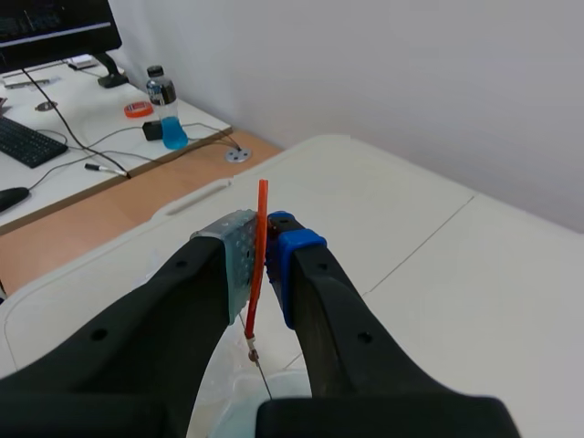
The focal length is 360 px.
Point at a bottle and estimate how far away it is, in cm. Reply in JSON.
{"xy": [161, 87], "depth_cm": 90.5}
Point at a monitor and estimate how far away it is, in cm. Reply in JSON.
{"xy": [41, 31], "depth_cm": 108.2}
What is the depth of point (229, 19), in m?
0.89
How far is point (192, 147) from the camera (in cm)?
103.1
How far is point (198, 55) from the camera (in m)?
1.07
